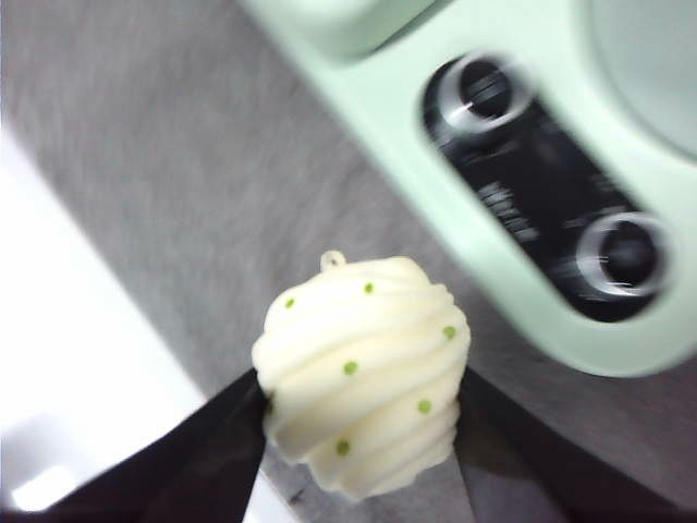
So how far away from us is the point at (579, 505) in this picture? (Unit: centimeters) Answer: 6.7 cm
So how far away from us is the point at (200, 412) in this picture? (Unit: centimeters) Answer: 9.5 cm
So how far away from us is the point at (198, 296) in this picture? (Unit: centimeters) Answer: 26.8 cm
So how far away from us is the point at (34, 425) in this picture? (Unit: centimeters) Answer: 26.6 cm
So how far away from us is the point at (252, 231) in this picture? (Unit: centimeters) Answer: 27.0 cm
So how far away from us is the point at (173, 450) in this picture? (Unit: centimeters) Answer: 8.1 cm
